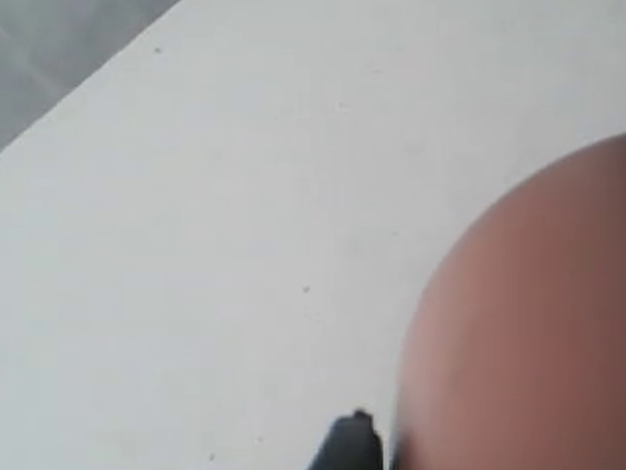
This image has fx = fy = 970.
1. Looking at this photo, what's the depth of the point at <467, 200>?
400mm
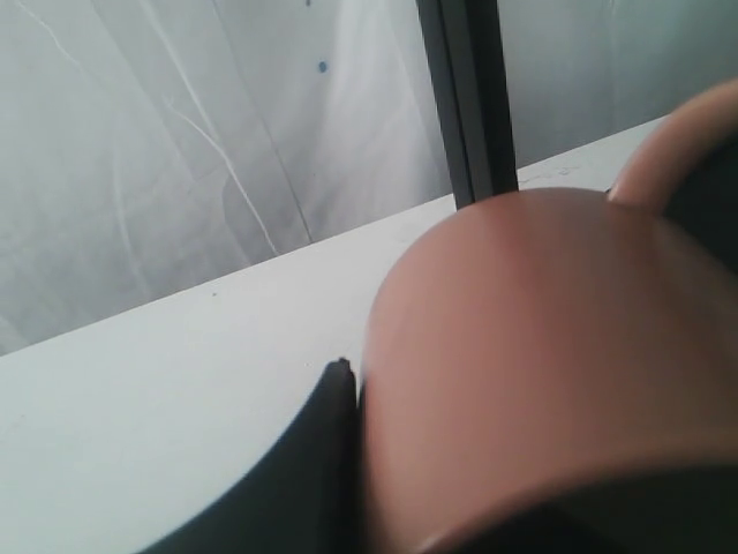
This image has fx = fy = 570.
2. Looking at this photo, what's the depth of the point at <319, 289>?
561mm
